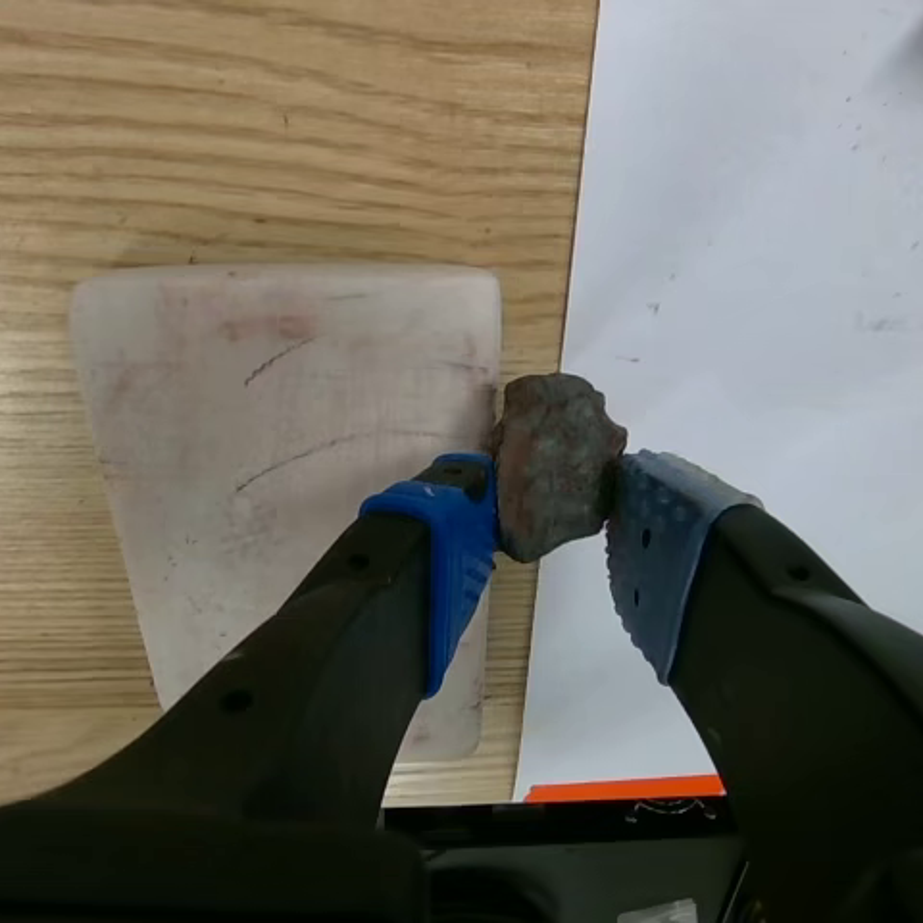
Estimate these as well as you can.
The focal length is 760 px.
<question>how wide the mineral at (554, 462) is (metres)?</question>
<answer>0.021</answer>
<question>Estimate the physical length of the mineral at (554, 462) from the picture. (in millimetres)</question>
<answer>30</answer>
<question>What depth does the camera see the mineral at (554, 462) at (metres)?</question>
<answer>0.126</answer>
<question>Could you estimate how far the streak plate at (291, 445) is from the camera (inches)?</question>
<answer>4.5</answer>
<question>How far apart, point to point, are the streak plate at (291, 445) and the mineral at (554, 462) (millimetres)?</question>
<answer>43</answer>
